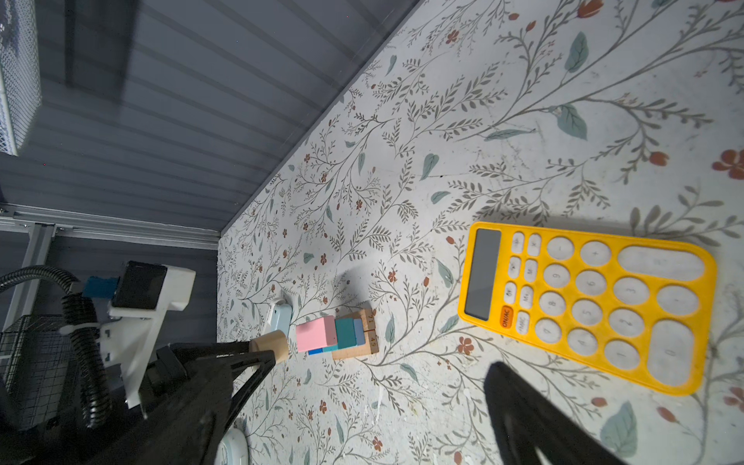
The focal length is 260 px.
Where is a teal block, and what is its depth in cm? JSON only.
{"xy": [345, 325], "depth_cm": 30.5}
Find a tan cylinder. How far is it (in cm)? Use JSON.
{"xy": [272, 341], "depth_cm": 27.2}
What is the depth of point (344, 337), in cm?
29.7
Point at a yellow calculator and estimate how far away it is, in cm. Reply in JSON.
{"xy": [605, 299], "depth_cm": 17.5}
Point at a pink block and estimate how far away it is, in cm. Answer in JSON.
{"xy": [316, 333], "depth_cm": 29.4}
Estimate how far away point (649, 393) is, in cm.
16.5
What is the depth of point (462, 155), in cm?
27.6
